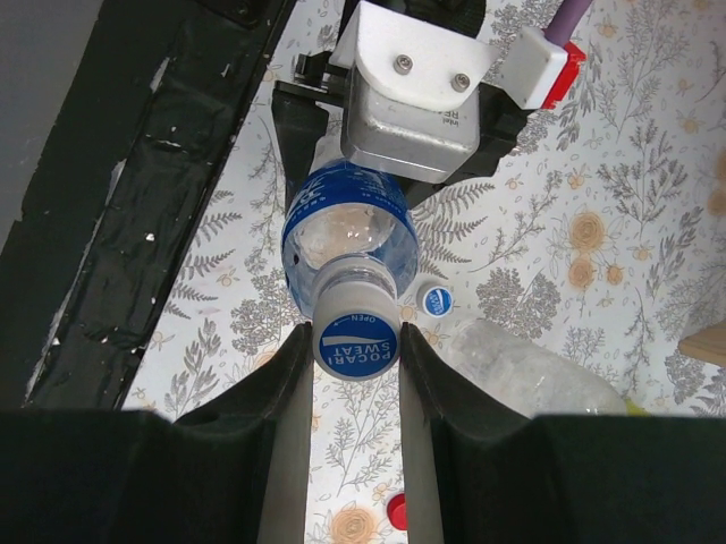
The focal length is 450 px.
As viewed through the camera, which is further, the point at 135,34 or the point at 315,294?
the point at 135,34

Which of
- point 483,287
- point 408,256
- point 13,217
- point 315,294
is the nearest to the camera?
point 315,294

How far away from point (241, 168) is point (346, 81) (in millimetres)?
218

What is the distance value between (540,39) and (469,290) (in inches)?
12.03

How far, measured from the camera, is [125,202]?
1.171 feet

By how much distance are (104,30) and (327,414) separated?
0.36 m

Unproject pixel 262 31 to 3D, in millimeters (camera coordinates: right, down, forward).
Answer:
(-83, -203, 364)

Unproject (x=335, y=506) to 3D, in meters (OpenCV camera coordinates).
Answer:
(-0.027, 0.216, 0.417)

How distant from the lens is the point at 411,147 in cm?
14.2

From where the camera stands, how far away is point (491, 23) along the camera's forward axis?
398 millimetres

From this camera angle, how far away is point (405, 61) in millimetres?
136

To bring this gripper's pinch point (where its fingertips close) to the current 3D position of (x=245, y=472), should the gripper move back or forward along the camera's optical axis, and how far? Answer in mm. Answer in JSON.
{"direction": "back", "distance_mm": 98}

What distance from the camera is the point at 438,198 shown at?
405 mm

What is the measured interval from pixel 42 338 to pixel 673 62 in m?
0.63

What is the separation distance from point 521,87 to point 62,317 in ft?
1.23

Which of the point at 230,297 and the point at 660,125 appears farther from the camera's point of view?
the point at 660,125

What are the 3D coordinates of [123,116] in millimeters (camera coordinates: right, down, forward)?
(-189, -127, 348)

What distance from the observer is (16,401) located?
13.95 inches

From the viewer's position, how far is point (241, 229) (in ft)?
1.23

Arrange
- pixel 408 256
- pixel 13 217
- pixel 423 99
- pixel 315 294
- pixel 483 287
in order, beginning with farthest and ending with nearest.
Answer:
1. pixel 483 287
2. pixel 13 217
3. pixel 408 256
4. pixel 315 294
5. pixel 423 99

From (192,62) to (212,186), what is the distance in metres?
0.10

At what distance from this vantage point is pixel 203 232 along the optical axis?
0.37 meters

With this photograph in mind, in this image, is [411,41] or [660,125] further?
[660,125]

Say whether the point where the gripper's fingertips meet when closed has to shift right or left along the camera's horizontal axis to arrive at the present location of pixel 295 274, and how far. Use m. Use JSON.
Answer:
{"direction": "left", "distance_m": 0.027}

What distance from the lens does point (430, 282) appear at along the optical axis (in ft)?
1.35

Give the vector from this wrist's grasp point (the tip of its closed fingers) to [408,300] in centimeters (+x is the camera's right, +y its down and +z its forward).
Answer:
(4.3, 0.3, 26.1)

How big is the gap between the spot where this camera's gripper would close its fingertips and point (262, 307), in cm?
25.1
